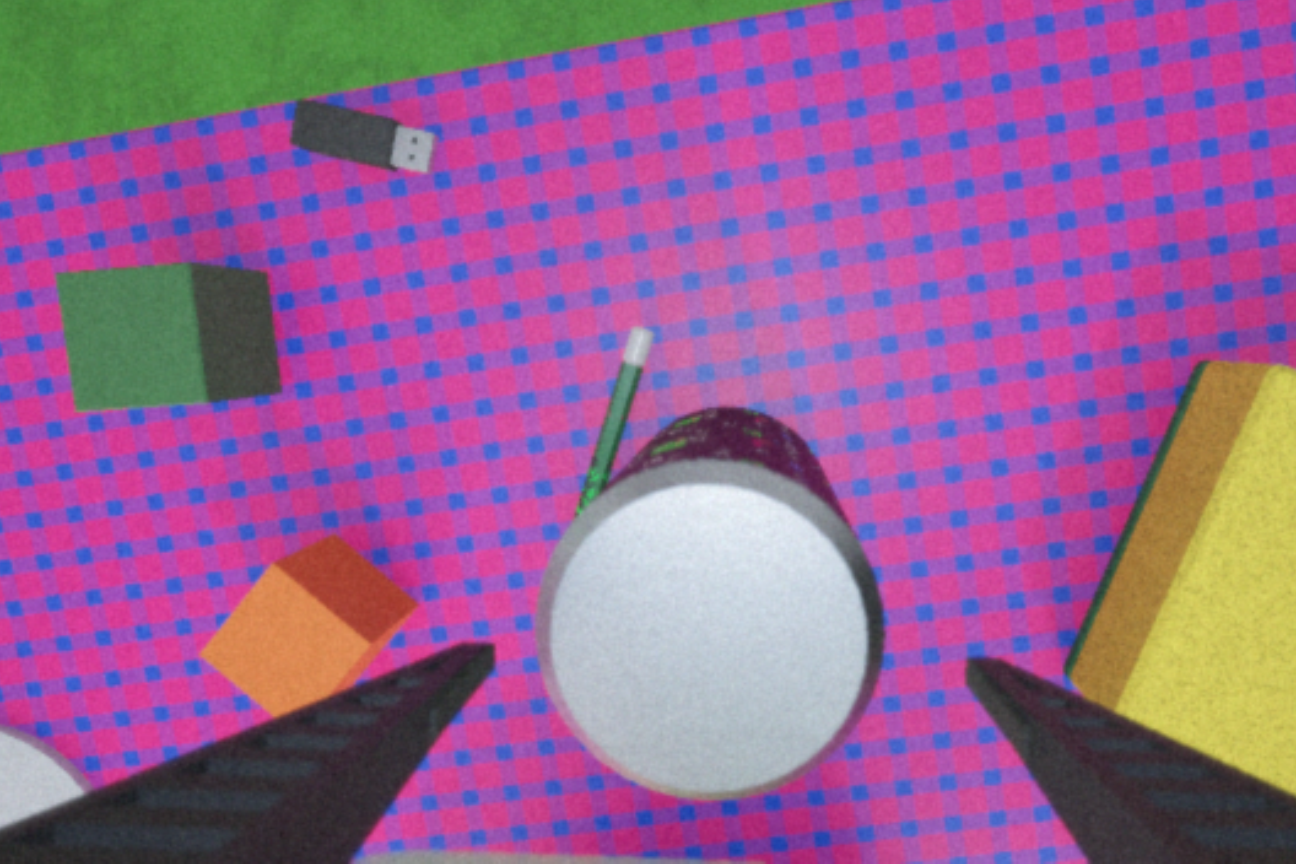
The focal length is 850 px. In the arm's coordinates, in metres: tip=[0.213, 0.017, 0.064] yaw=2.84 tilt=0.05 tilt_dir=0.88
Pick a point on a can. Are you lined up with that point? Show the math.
Can: pixel (713, 612)
Where the gripper would land: (729, 649)
Error right in the picture ≈ -0.003 m
Error up in the picture ≈ 0.006 m
Picture right, in the arm's axes = (cos(yaw), sin(yaw)) = (cos(2.84), sin(2.84)) = (-0.955, 0.297)
Picture up, in the arm's axes = (-sin(yaw), cos(yaw)) = (-0.297, -0.955)
Move = error right × picture right + error up × picture up = -0.003 × (-0.955, 0.297) + 0.006 × (-0.297, -0.955) = (0.001, -0.007) m
Target = tip + move = (0.213, 0.017) + (0.001, -0.007) = (0.214, 0.010) m
Distance to move = √(0.001² + (-0.007)²) = 0.007 m
Lined up (within 0.02 m)? 0.007 < 0.02, so yes
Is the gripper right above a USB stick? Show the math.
USB stick: pixel (362, 138)
Where the gripper would land: (729, 649)
Error right in the picture ≈ -0.119 m
Error up in the picture ≈ 0.115 m
Picture right, in the arm's axes = (cos(yaw), sin(yaw)) = (cos(2.84), sin(2.84)) = (-0.955, 0.297)
Picture up, in the arm's axes = (-sin(yaw), cos(yaw)) = (-0.297, -0.955)
Move = error right × picture right + error up × picture up = -0.119 × (-0.955, 0.297) + 0.115 × (-0.297, -0.955) = (0.079, -0.145) m
Target = tip + move = (0.213, 0.017) + (0.079, -0.145) = (0.292, -0.128) m
Distance to move = √(0.079² + (-0.145)²) = 0.165 m
Lined up (within 0.02 m)? 0.165 ≥ 0.02, so no
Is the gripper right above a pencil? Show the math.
Pencil: pixel (614, 418)
Where the gripper would land: (729, 649)
Error right in the picture ≈ -0.041 m
Error up in the picture ≈ 0.029 m
Picture right, in the arm's axes = (cos(yaw), sin(yaw)) = (cos(2.84), sin(2.84)) = (-0.955, 0.297)
Picture up, in the arm's axes = (-sin(yaw), cos(yaw)) = (-0.297, -0.955)
Move = error right × picture right + error up × picture up = -0.041 × (-0.955, 0.297) + 0.029 × (-0.297, -0.955) = (0.031, -0.040) m
Target = tip + move = (0.213, 0.017) + (0.031, -0.040) = (0.244, -0.023) m
Distance to move = √(0.031² + (-0.040)²) = 0.051 m
Lined up (within 0.02 m)? 0.051 ≥ 0.02, so no
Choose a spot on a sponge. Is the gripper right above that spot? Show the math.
Sponge: pixel (1284, 575)
Where the gripper would land: (729, 649)
Error right in the picture ≈ 0.147 m
Error up in the picture ≈ -0.005 m, after correcting for the viewing angle (in raw pixels, the point is above the landing spot)
Picture right, in the arm's axes = (cos(yaw), sin(yaw)) = (cos(2.84), sin(2.84)) = (-0.955, 0.297)
Picture up, in the arm's axes = (-sin(yaw), cos(yaw)) = (-0.297, -0.955)
Move = error right × picture right + error up × picture up = 0.147 × (-0.955, 0.297) + (-0.005) × (-0.297, -0.955) = (-0.139, 0.048) m
Target = tip + move = (0.213, 0.017) + (-0.139, 0.048) = (0.074, 0.065) m
Distance to move = √((-0.139)² + 0.048²) = 0.147 m
Lined up (within 0.02 m)? 0.147 ≥ 0.02, so no
